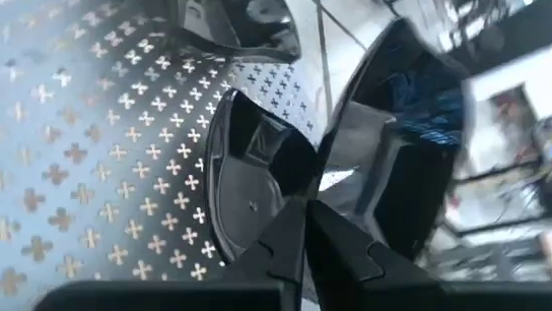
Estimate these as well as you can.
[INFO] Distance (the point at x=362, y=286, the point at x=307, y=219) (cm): 3.6
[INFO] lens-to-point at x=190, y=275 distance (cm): 13.0
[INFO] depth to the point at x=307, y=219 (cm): 9.3
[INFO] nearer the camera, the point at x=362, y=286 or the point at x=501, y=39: point at x=362, y=286
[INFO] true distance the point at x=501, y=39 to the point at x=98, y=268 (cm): 445.4
